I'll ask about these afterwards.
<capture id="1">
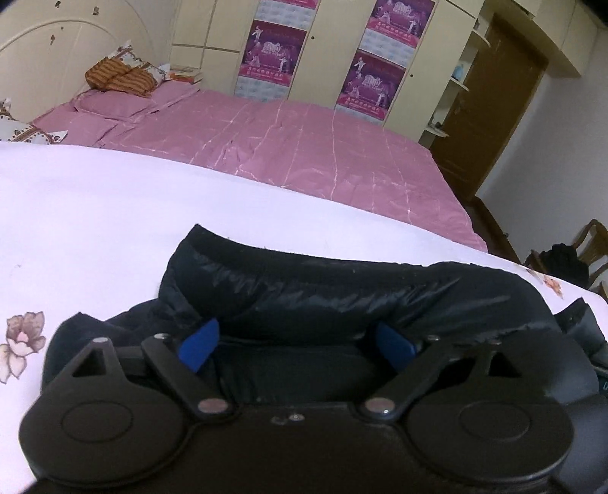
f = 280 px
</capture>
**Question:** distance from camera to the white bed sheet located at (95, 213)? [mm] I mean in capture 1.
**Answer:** 181 mm

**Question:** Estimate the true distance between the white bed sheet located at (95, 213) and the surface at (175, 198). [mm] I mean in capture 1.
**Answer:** 70 mm

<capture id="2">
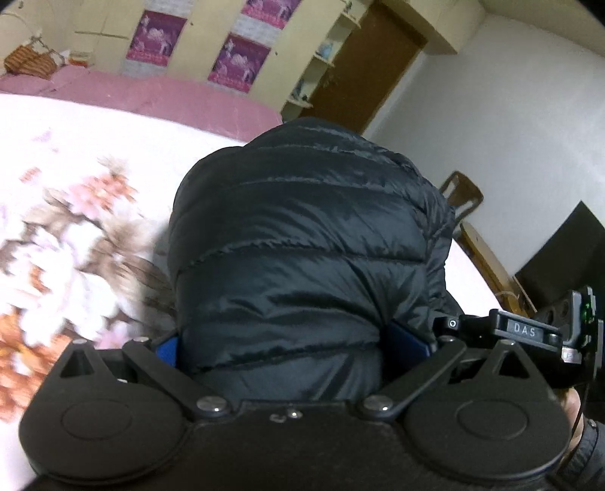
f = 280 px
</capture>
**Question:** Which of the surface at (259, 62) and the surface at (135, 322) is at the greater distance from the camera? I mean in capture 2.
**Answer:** the surface at (259, 62)

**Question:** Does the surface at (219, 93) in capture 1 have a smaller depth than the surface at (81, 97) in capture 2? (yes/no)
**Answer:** no

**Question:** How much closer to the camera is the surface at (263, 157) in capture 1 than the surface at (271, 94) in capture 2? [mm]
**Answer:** 1324 mm

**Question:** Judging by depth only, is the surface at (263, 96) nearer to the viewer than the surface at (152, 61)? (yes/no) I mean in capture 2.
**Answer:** no

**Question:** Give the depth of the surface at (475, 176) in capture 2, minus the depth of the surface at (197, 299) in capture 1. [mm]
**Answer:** 1780 mm

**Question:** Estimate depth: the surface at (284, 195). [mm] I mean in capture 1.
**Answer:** 266 mm

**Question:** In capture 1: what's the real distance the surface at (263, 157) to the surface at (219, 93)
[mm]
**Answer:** 857 mm

